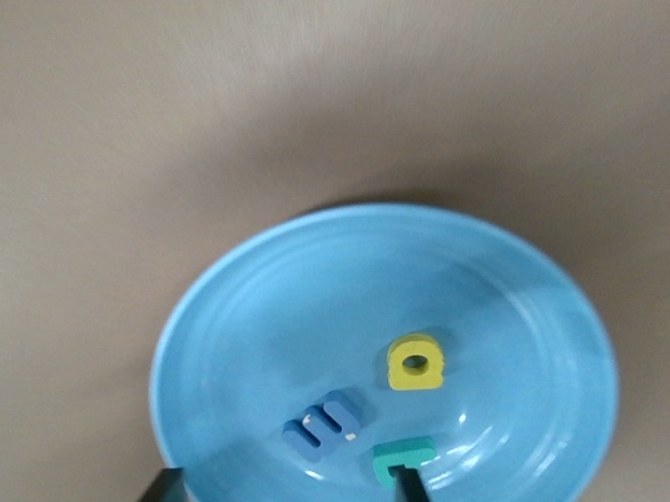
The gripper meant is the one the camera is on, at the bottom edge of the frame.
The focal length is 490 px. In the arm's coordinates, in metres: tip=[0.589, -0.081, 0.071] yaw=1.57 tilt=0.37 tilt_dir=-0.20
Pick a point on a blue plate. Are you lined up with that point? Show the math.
Blue plate: pixel (293, 319)
Spot straight below the gripper: (309, 374)
Gap right in the image ≈ -0.006 m
Gap up in the image ≈ 0.028 m
Image right, in the arm's axes = (cos(yaw), sin(yaw)) = (cos(1.57), sin(1.57)) = (0.001, 1.000)
Image up, in the arm's axes = (-sin(yaw), cos(yaw)) = (-1.000, 0.001)
Move = gap right · image right + gap up · image up = -0.006 · (0.001, 1.000) + 0.028 · (-1.000, 0.001) = (-0.028, -0.006) m
Target = tip + move = (0.589, -0.081) + (-0.028, -0.006) = (0.561, -0.087) m
Length of the move = √((-0.028)² + (-0.006)²) = 0.029 m
Lined up (within 0.02 m)? 0.029 ≥ 0.02, so no
